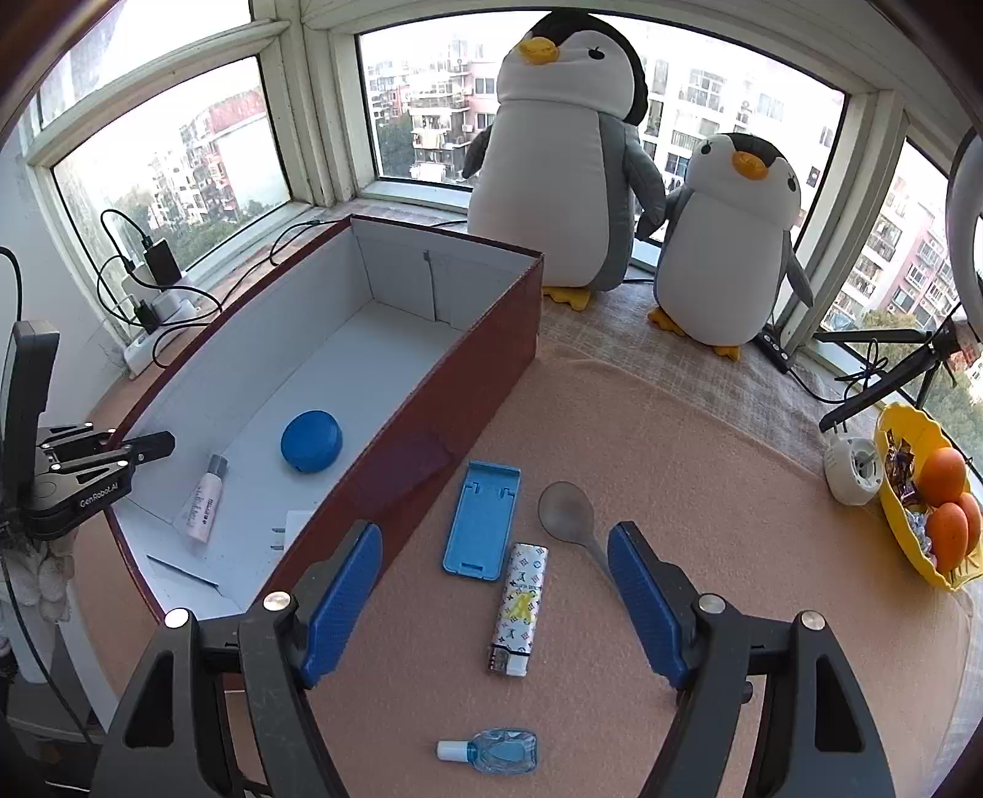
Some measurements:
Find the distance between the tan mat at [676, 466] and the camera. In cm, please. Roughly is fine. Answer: Depth: 26 cm.
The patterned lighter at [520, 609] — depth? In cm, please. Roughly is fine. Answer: Its depth is about 20 cm.
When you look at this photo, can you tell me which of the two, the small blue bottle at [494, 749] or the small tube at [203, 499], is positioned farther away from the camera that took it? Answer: I'd go with the small tube.
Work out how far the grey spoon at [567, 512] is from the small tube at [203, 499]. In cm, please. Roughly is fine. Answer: I get 27 cm.
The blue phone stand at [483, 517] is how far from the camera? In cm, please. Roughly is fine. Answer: Somewhere near 24 cm.
